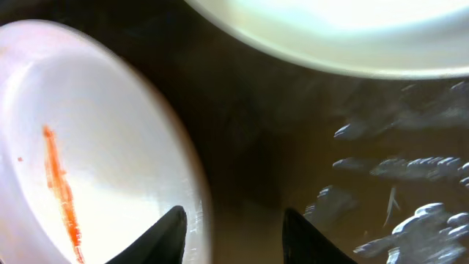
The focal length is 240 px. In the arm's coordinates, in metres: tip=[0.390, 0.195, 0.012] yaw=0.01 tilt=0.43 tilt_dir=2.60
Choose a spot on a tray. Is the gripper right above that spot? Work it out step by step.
Tray: pixel (294, 125)
Going straight down, the gripper lands at: (247, 196)
Offset right in the image ≈ 0.019 m
Offset up in the image ≈ 0.036 m
Image right, in the arm's axes = (cos(yaw), sin(yaw)) = (cos(0.01), sin(0.01)) = (1.000, 0.010)
Image up, in the arm's axes = (-sin(yaw), cos(yaw)) = (-0.010, 1.000)
Move = offset right × image right + offset up × image up = 0.019 × (1.000, 0.010) + 0.036 × (-0.010, 1.000) = (0.019, 0.036) m
Target = tip + move = (0.390, 0.195) + (0.019, 0.036) = (0.409, 0.231) m
Distance to move = √(0.019² + 0.036²) = 0.041 m
Lined up (within 0.02 m)? 0.041 ≥ 0.02, so no
